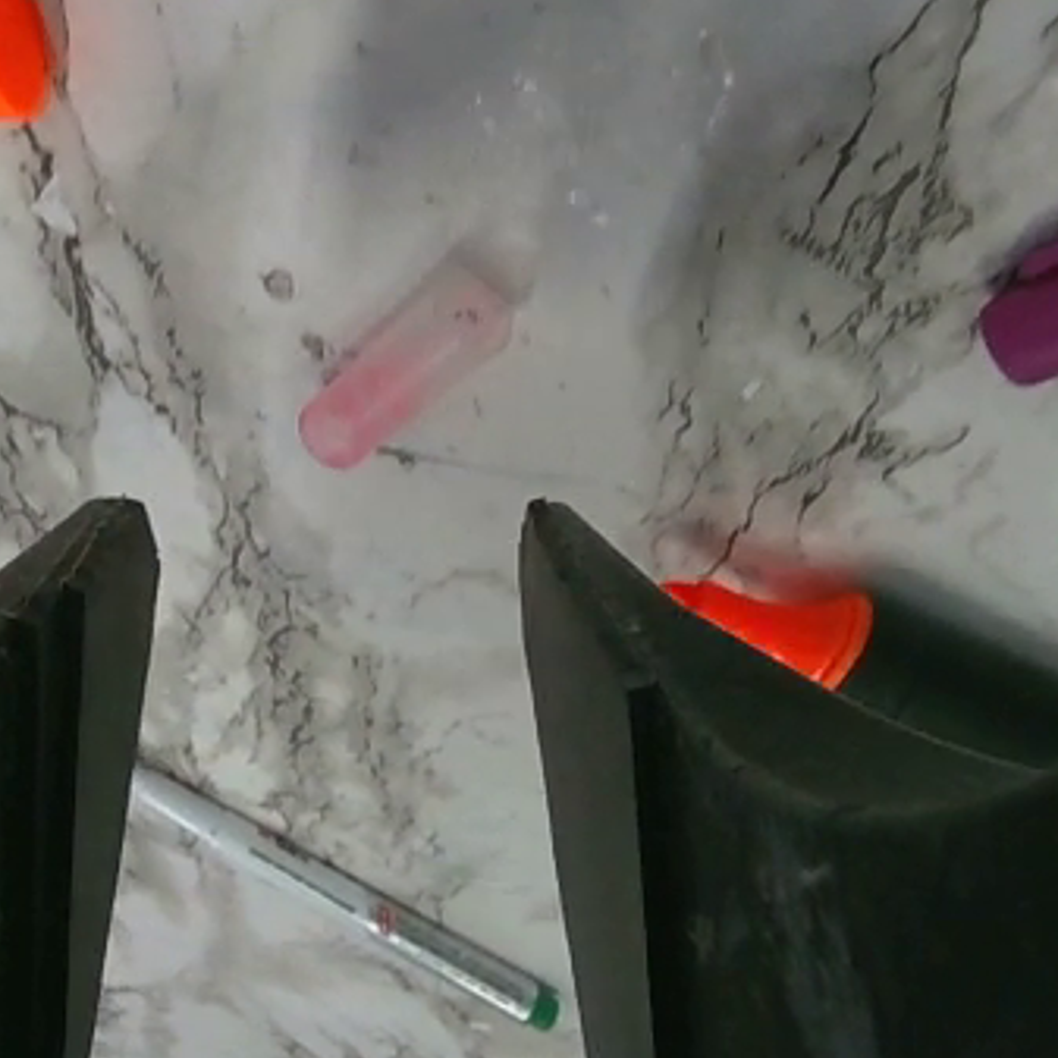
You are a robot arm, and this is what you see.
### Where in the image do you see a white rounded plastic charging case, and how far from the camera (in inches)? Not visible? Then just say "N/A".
N/A

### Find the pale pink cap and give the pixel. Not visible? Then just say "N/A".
column 409, row 362

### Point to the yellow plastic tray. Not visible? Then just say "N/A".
N/A

